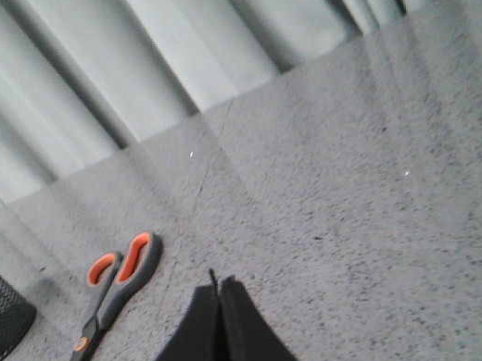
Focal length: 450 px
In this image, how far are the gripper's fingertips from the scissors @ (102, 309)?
26cm.
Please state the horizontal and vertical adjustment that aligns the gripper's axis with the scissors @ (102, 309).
9cm to the left, 14cm down.
